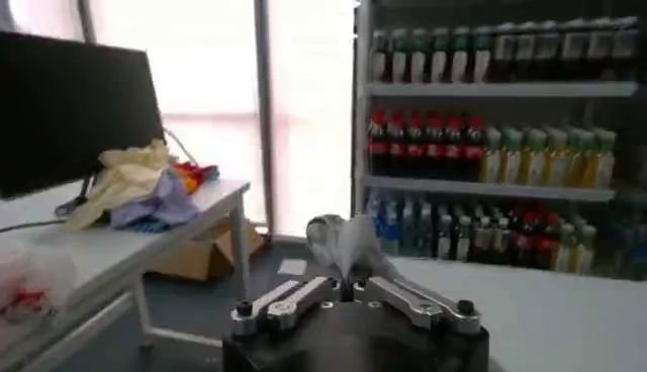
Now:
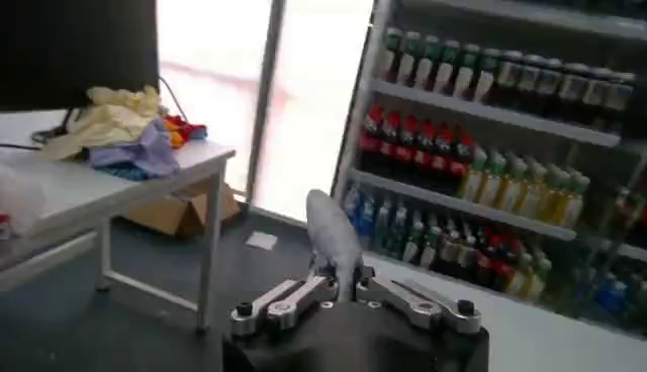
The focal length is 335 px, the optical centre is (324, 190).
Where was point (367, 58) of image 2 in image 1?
[358, 66]
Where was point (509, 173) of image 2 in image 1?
[528, 146]
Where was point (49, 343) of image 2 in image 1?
out of view
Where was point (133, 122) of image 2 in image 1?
[146, 177]
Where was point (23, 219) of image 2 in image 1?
[59, 293]
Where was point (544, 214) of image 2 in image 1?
[574, 180]
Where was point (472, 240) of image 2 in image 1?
[505, 221]
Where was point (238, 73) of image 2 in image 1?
[236, 109]
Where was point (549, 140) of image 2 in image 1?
[560, 104]
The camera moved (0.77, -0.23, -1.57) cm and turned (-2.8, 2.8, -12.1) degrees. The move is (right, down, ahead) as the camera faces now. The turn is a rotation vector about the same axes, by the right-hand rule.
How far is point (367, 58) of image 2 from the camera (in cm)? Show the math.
Same point in image 1: (358, 66)
Lens distortion: small
Without the rotation = (358, 66) rotated by (2.8, -2.8, 12.1) degrees = (369, 56)
Parallax in x = 369 - 367 = 2 px, too small to triangulate
Depth: about 115.0 cm
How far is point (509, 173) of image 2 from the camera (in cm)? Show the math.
Same point in image 1: (528, 146)
Lens distortion: small
Without the rotation = (528, 146) rotated by (2.8, -2.8, 12.1) degrees = (513, 172)
Parallax in x = 513 - 509 = 4 px, too small to triangulate
Depth: about 126.6 cm
